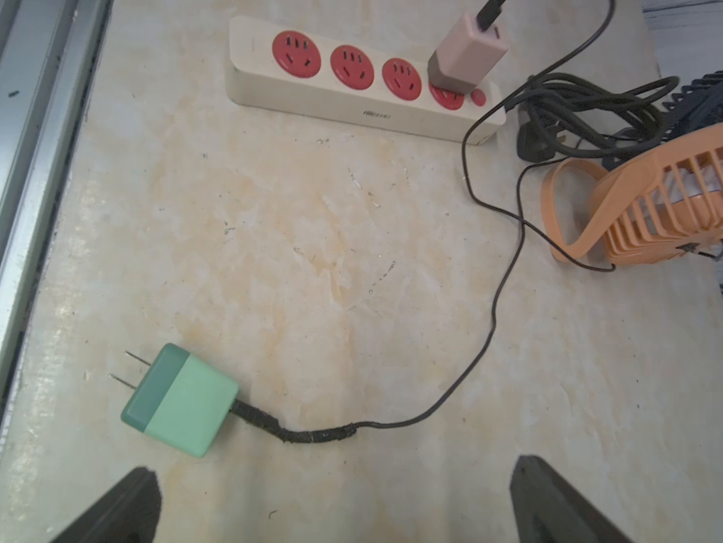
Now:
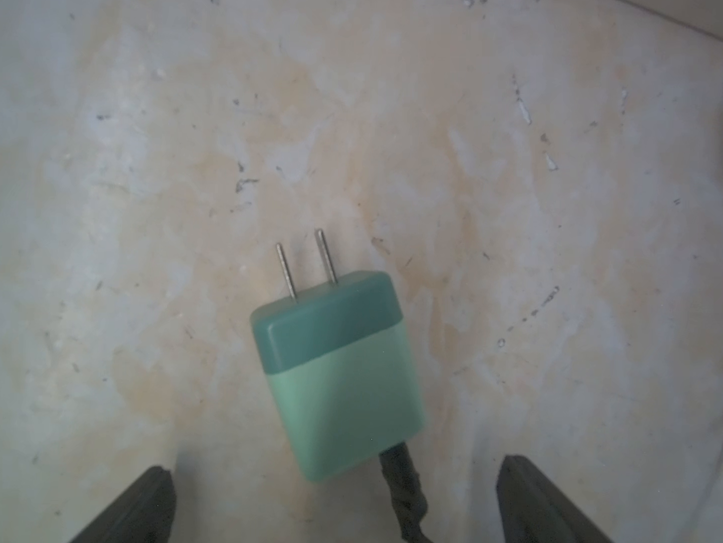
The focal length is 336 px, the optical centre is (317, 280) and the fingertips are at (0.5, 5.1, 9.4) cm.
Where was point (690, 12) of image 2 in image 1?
[425, 132]
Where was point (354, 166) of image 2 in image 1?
[279, 216]
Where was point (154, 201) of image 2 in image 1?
[187, 242]
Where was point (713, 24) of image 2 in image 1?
[438, 136]
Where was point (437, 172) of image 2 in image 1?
[320, 215]
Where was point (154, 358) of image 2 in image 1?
[195, 315]
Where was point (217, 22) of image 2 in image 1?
[207, 165]
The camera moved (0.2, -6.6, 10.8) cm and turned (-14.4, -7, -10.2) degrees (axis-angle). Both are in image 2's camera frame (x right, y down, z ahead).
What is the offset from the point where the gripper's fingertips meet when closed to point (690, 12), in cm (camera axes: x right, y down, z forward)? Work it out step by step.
Match in image 1: (425, 132)
Lens distortion: small
Corrected for the turn = (425, 132) rotated by (14.4, 7, 10.2) degrees = (534, 35)
Disparity in x = 534 − 690 = -156 px
Pixels from centre = 534 − 317 = 217 px
Depth = (focal length × move right − pixels from centre × move ahead) ÷ disparity = (336 × 0.2 − 217 × 10.8) ÷ (-156) = (67.2 − 2343.6) ÷ (-156) = -2276.4 ÷ (-156) = 14.6 cm
Right of the camera ≈ 16.2 cm
Down from the camera ≈ -10.9 cm
From the fingertips = (right, down, depth) − fingertips = (16.2, -10.9, 14.6) − (0.5, 5.1, 9.4) = (15.7, -16.0, 5.2) cm
Would closing now pinch that exact spot? no
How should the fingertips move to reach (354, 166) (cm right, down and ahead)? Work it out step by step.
Match in image 1: (279, 216)
Lens distortion: small
Corrected for the turn = (279, 216) rotated by (14.4, 7, 10.2) degrees = (340, 120)
Disparity in y = 120 − 166 = -46 px
Pixels from centre = 120 − 280 = -160 px
Depth = (focal length × move down − pixels from centre × move ahead) ÷ disparity = (336 × (-6.6) − (-160) × 10.8) ÷ (-46) = (-2217.6 − (-1728)) ÷ (-46) = -489.6 ÷ (-46) = 10.6 cm
Right of the camera ≈ 1.2 cm
Down from the camera ≈ -3.4 cm
From the fingertips = (right, down, depth) − fingertips = (1.2, -3.4, 10.6) − (0.5, 5.1, 9.4) = (0.7, -8.5, 1.2) cm
Would closing now pinch that exact spot? no
